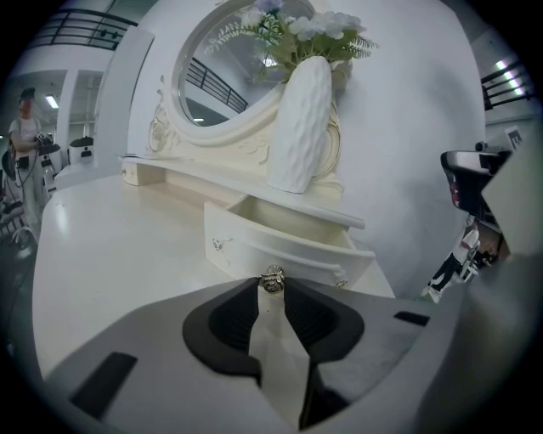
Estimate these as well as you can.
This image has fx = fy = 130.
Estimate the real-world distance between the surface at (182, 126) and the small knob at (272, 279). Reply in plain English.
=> The surface at (182, 126) and the small knob at (272, 279) sit about 45.8 cm from each other.
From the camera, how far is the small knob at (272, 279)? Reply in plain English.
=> The camera's distance to the small knob at (272, 279) comes out to 10.5 cm.
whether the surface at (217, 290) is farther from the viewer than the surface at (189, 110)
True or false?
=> False
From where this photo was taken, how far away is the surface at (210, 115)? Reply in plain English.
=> The camera is separated from the surface at (210, 115) by 29.7 cm.
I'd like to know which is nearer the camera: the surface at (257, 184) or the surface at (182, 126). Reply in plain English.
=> Out of the surface at (257, 184) and the surface at (182, 126), closest to the camera is the surface at (257, 184).
